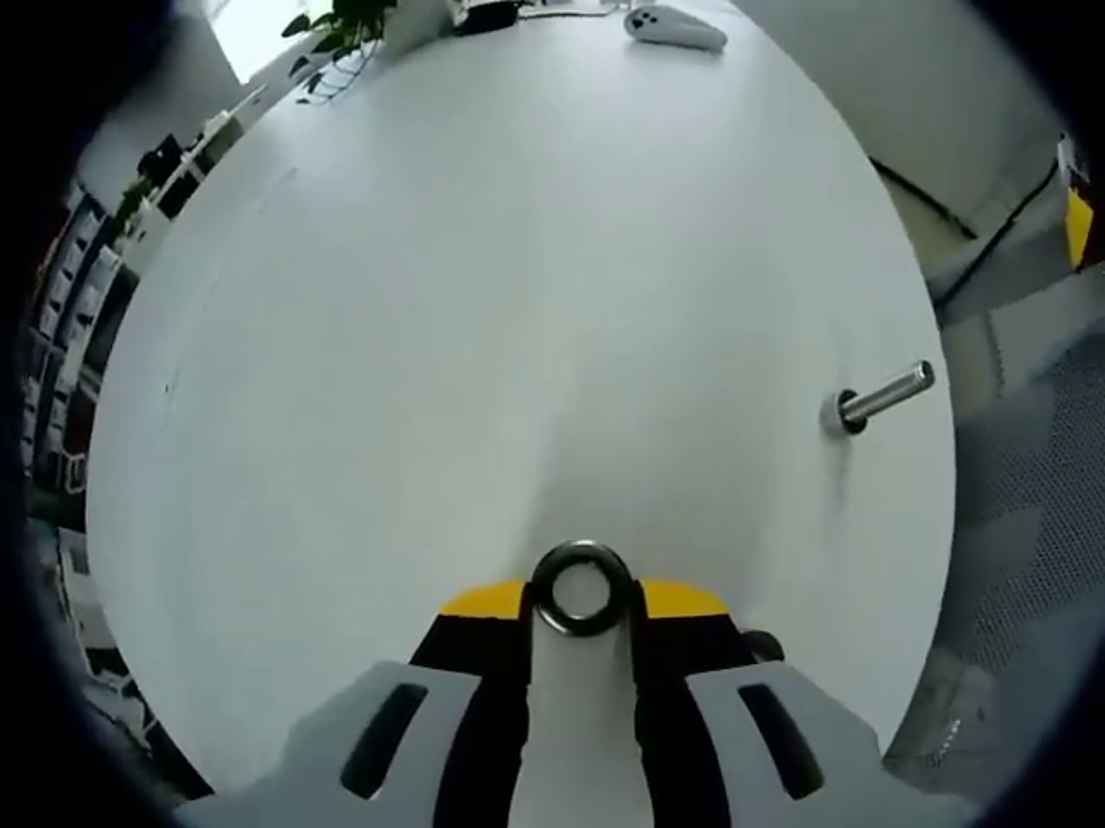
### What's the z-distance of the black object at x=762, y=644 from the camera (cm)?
10.1 cm

